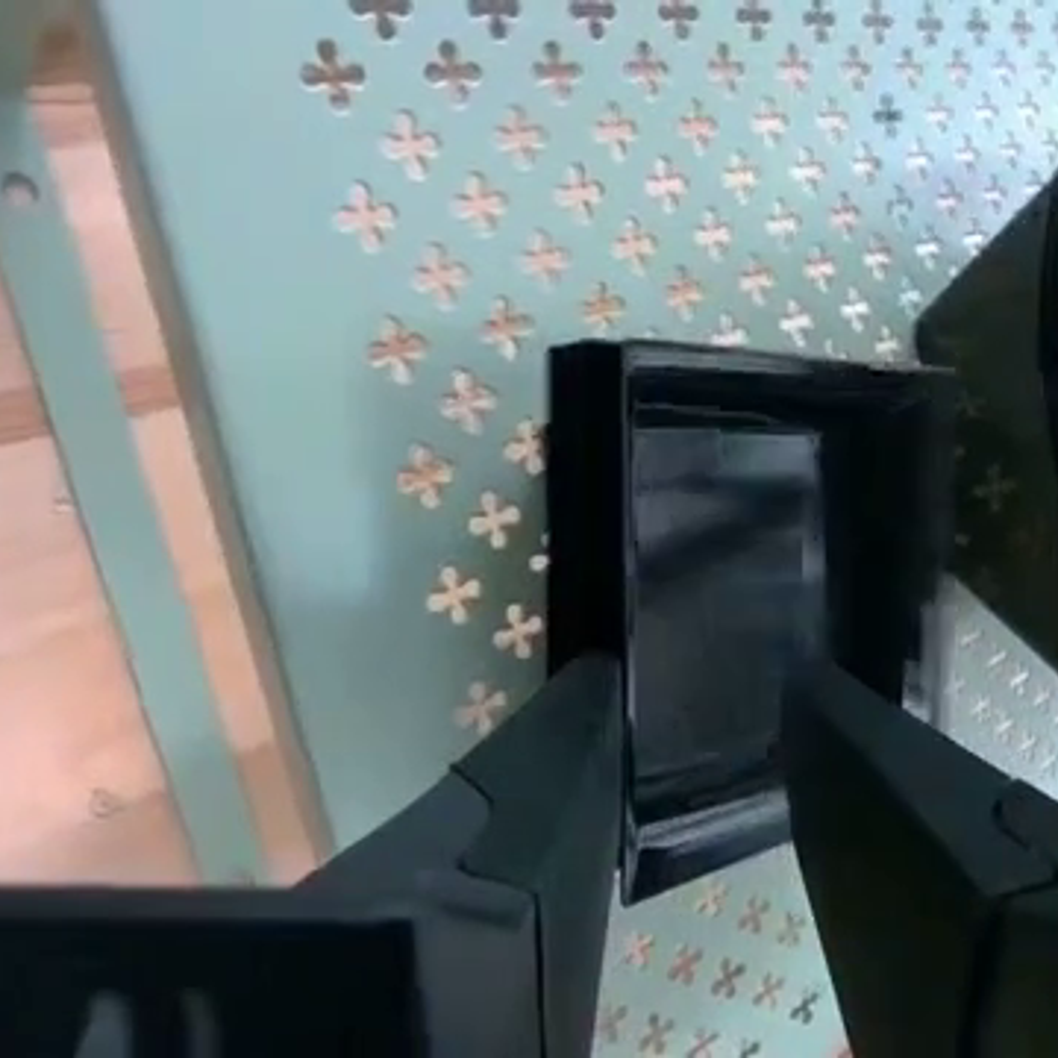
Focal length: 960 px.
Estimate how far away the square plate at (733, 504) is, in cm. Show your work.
Real size ≈ 6.8 cm
Edges: (749, 351), (749, 856)
Size in pixels = 856 − 351 = 505 px
Distance = focal length × real size / size in pixels = 960 × 6.8 / 505 = 12.9 cm
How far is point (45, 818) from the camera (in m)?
0.216
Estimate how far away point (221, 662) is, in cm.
23.8
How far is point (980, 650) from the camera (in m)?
0.202
